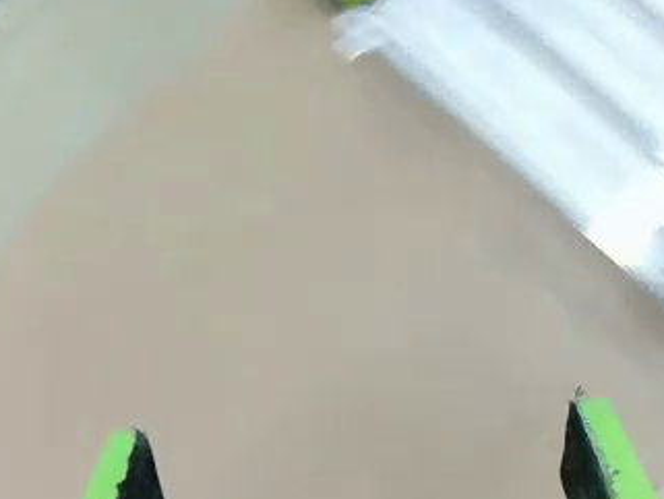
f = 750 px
What's the depth of pixel (423, 417) in this frame? Reply in plain English.
The camera is separated from pixel (423, 417) by 48.8cm.

What's the depth of pixel (69, 493) in this frame? Reply in plain English.
The camera is separated from pixel (69, 493) by 52.0cm.

What's the depth of pixel (528, 249) in this frame? Reply in plain English.
The camera is separated from pixel (528, 249) by 49.3cm.

What's the depth of pixel (27, 286) in this frame? Reply in plain English.
The camera is separated from pixel (27, 286) by 55.2cm.

What's the depth of pixel (189, 489) in this frame? Reply in plain English.
The camera is separated from pixel (189, 489) by 50.6cm.

What's the depth of pixel (524, 413) in this frame? Reply in plain English.
The camera is separated from pixel (524, 413) by 47.8cm.

depth from camera for pixel (414, 108)
Reply in plain English.
Pixel (414, 108) appears at a camera distance of 52.1cm.

Could you tell me how far apart pixel (27, 286) and pixel (69, 493) really are? Reply in plain English.
The segment joining pixel (27, 286) and pixel (69, 493) has a length of 16.3cm.

